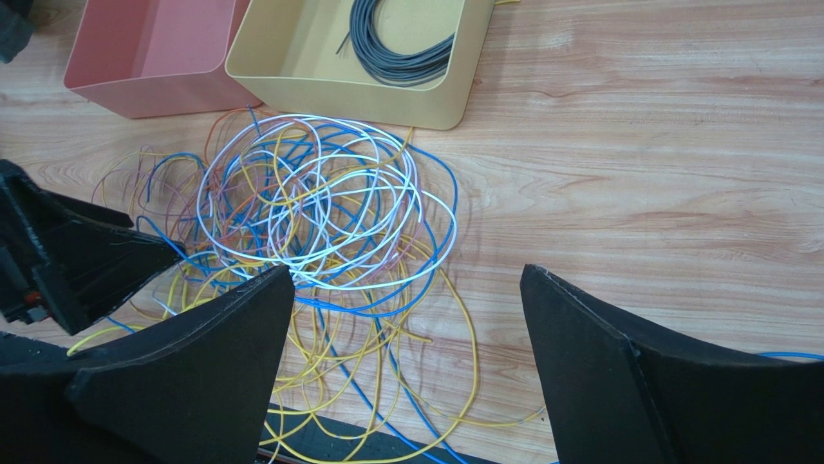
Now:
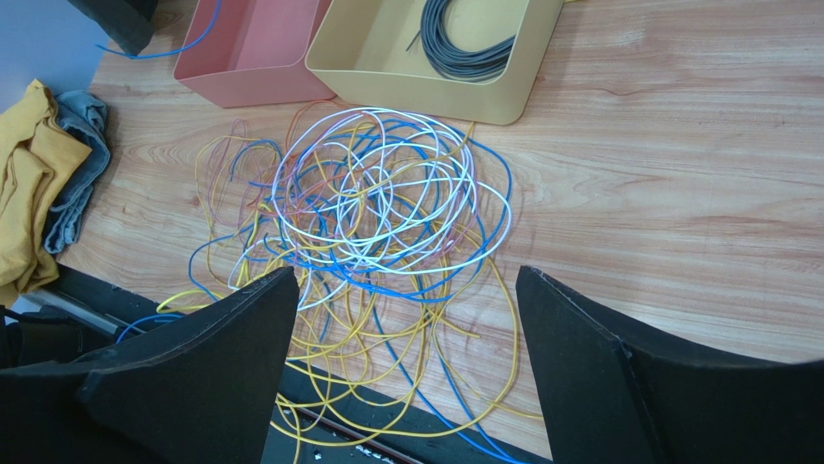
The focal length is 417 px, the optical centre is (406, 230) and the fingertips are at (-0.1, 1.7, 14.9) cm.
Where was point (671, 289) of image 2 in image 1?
[618, 285]
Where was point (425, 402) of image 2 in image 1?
[386, 425]
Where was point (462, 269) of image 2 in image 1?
[413, 281]
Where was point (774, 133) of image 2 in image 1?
[695, 131]
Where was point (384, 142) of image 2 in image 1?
[320, 150]
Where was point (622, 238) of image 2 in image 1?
[569, 239]
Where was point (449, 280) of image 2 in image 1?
[399, 293]
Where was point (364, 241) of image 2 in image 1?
[305, 259]
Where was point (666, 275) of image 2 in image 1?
[612, 272]
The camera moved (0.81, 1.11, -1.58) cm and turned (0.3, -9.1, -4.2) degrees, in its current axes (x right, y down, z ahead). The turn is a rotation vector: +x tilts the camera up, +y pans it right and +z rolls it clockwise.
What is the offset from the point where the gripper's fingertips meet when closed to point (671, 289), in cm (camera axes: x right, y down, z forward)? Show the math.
Same point in image 1: (618, 285)
Lens distortion: small
With the camera's turn undone = (618, 285) rotated by (-0.3, 9.1, 4.2) degrees = (704, 312)
Parallax in x = 704 - 671 = 33 px
Pixels from centre = 704 - 406 = 298 px
Depth = (focal length · move right - pixels from centre · move ahead) / parallax = (417 · 0.81 - 298 · (-1.58)) / 33 = (337.77 - (-470.84)) / 33 = 808.61 / 33 = 24.5 cm
Right of the camera ≈ 15.8 cm
Down from the camera ≈ 3.5 cm
Offset = (right, down, depth) - fingertips = (15.8, 3.5, 24.5) - (-0.1, 1.7, 14.9) = (15.9, 1.8, 9.6) cm
Would the fingertips close on that exact spot? no
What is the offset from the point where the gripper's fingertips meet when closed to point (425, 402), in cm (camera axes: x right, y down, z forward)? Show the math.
Same point in image 1: (386, 425)
Lens distortion: small
With the camera's turn undone = (386, 425) rotated by (-0.3, 9.1, 4.2) degrees = (438, 429)
Parallax in y = 429 - 402 = 27 px
Pixels from centre = 429 - 230 = 199 px
Depth = (focal length · move down - pixels from centre · move ahead) / parallax = (417 · 1.11 - 199 · (-1.58)) / 27 = (462.87 - (-314.42)) / 27 = 777.29 / 27 = 28.8 cm
Right of the camera = (x - centre x) · depth / focal length = (425 - 406) · 28.8 / 417 = 1.3 cm
Down from the camera = (y - centre y) · depth / focal length = (402 - 230) · 28.8 / 417 = 11.9 cm
Offset = (right, down, depth) - fingertips = (1.3, 11.9, 28.8) - (-0.1, 1.7, 14.9) = (1.4, 10.2, 13.9) cm
Would the fingertips close on that exact spot? no
